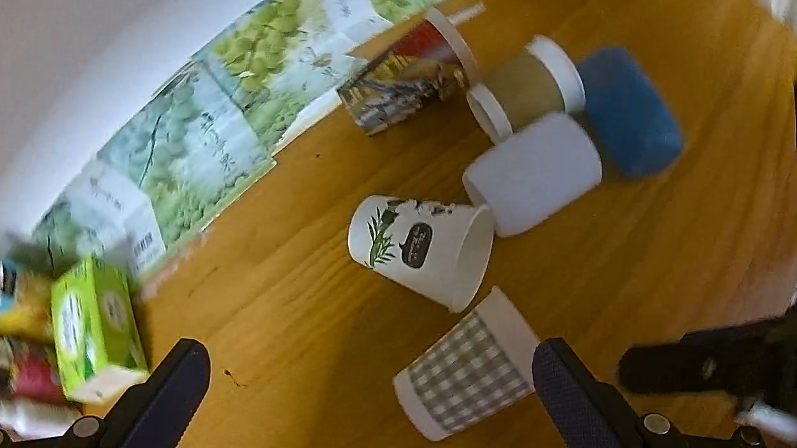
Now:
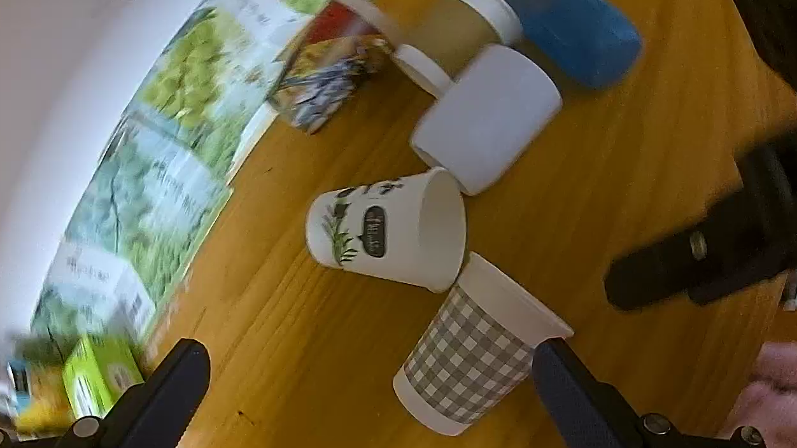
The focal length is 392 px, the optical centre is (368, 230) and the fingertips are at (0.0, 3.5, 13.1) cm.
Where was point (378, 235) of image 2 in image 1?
[420, 249]
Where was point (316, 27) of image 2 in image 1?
[404, 40]
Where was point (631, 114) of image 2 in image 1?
[653, 208]
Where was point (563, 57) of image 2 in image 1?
[612, 140]
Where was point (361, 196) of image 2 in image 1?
[411, 210]
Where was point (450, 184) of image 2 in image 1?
[489, 222]
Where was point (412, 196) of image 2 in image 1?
[459, 224]
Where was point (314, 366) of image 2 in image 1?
[315, 347]
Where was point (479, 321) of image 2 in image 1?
[489, 346]
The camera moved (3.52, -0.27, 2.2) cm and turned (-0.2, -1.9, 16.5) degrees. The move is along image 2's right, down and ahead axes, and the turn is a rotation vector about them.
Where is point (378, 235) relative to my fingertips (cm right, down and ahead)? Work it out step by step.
Same point in image 1: (420, 249)
Lens distortion: small
With the camera's turn undone = (420, 249) rotated by (0.2, 1.9, -16.5) degrees = (436, 230)
Parallax in x = 436 − 378 = 58 px
Pixels from centre = 436 − 368 = 68 px
Depth = (focal length × move right − pixels from centre × move ahead) ÷ parallax = (392 × 3.52 − 68 × 2.2) ÷ 58 = (1379.84 − 149.6) ÷ 58 = 1230.24 ÷ 58 = 21.2 cm
Right of the camera = (x − centre x) × depth ÷ focal length = (378 − 368) × 21.2 ÷ 392 = 0.5 cm
Down from the camera = (y − centre y) × depth ÷ focal length = (235 − 230) × 21.2 ÷ 392 = 0.3 cm
From the fingertips = (right, down, depth) − fingertips = (0.5, 0.3, 21.2) − (0.0, 3.5, 13.1) = (0.5, -3.2, 8.1) cm
Would closing now pinch that exact spot? no
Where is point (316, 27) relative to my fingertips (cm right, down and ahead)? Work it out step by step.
Same point in image 1: (404, 40)
Lens distortion: too large to triangulate
Depth ≈ 27.7 cm
Right of the camera ≈ -4.1 cm
Down from the camera ≈ -16.0 cm
From the fingertips = (right, down, depth) − fingertips = (-4.1, -16.0, 27.7) − (0.0, 3.5, 13.1) = (-4.1, -19.5, 14.6) cm
Would closing now pinch that exact spot? no
